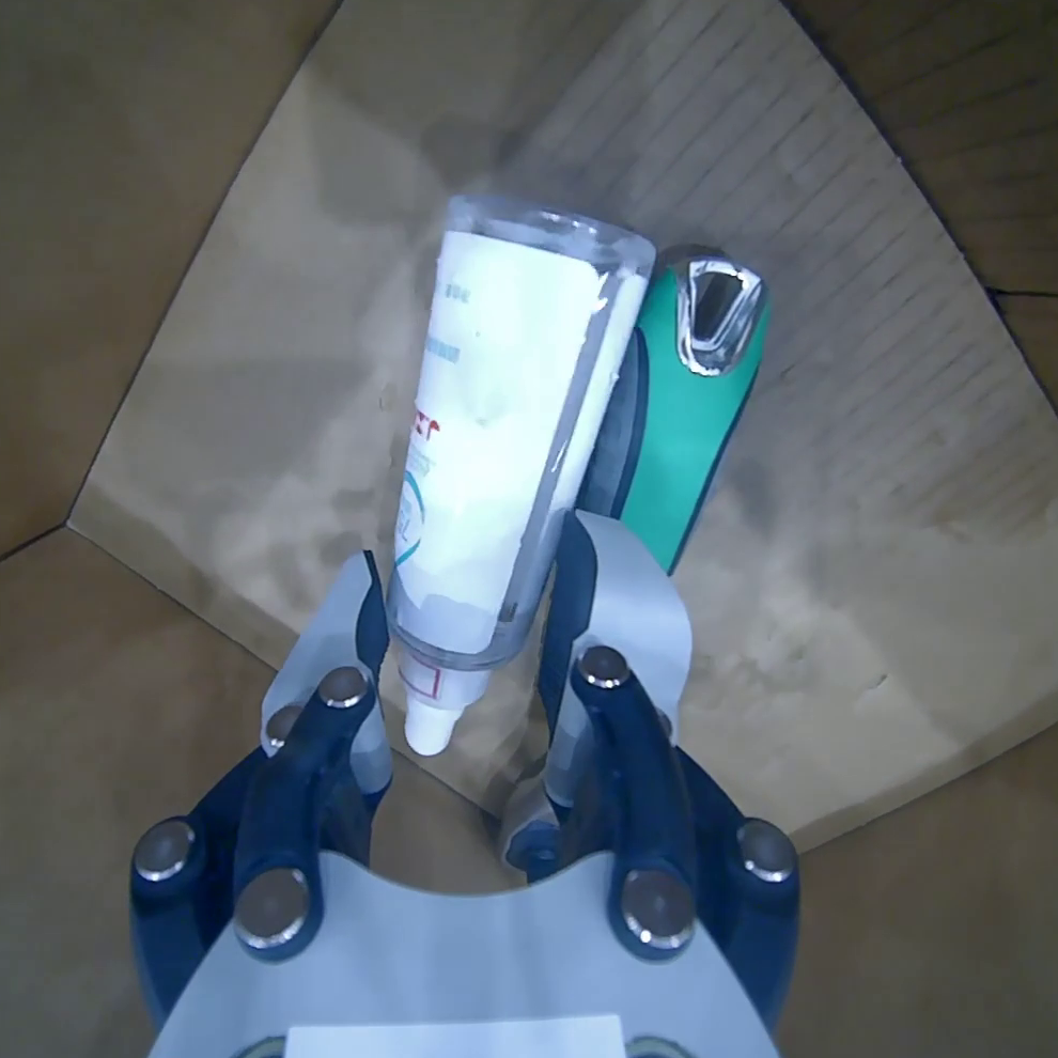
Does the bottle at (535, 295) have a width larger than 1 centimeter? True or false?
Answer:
True
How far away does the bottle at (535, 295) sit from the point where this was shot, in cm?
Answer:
Around 9 centimeters.
